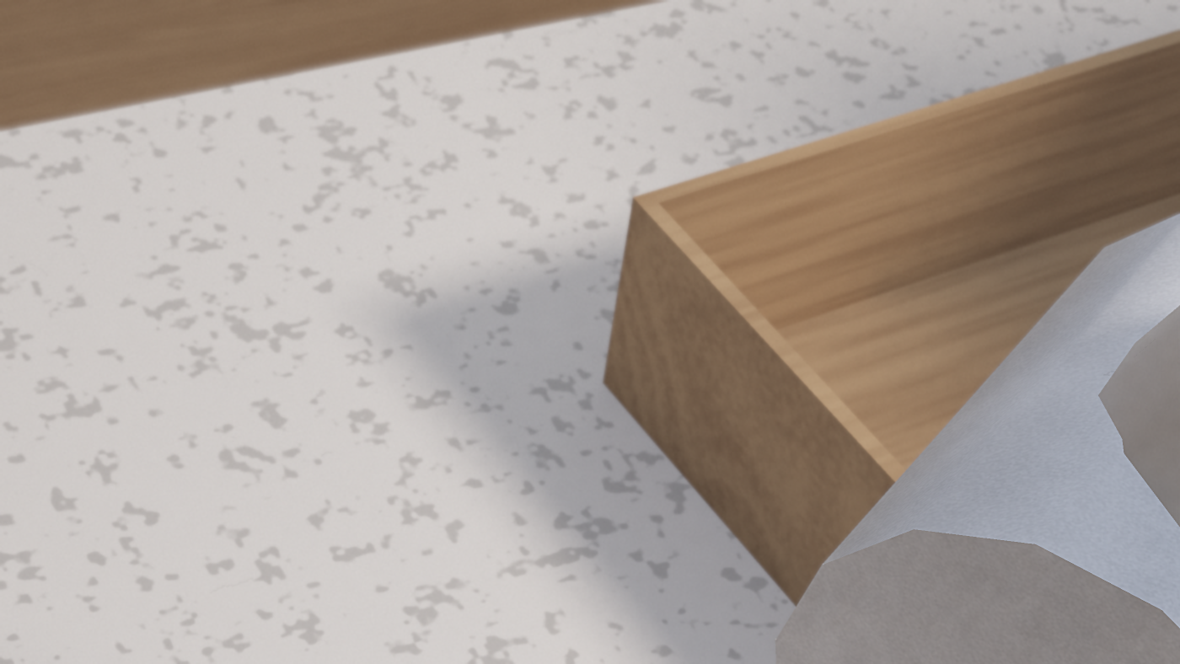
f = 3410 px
Along the viewing direction, how far away is the surface at (744,187)? Answer: 815 millimeters
For this image, determine the depth of the surface at (646,362). Answer: 818 millimeters
Give me the depth of the surface at (909,42). Answer: 963 millimeters
depth check: the surface at (38,45) beyond the surface at (1057,293)? (Y/N) Answer: Y
How far does the camera sit from the surface at (1015,275)? Answer: 886 millimeters
Tell me the distance from the camera to the surface at (658,312). Answer: 806 millimeters
I'm wondering how far the surface at (1015,275) is from the surface at (38,45). Answer: 1632 millimeters
How much distance lies between the surface at (658,312) and the surface at (909,42), point to point? Answer: 190 millimeters
